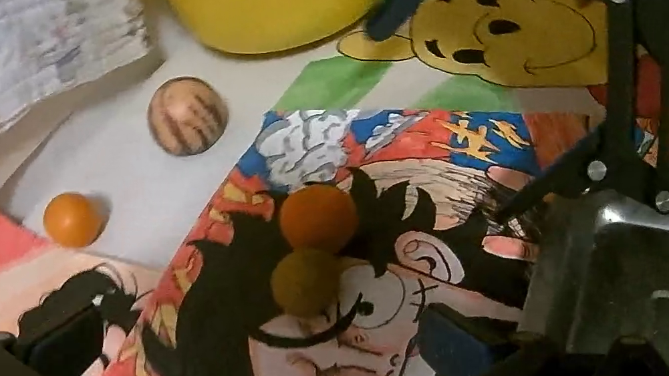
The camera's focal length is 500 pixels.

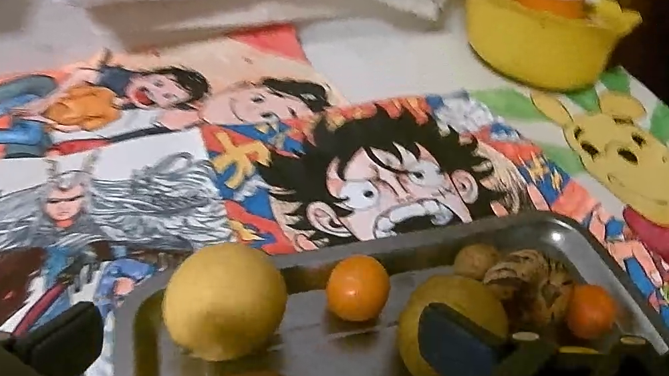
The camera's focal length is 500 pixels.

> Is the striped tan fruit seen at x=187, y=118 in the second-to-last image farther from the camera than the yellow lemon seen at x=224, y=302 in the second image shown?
Yes.
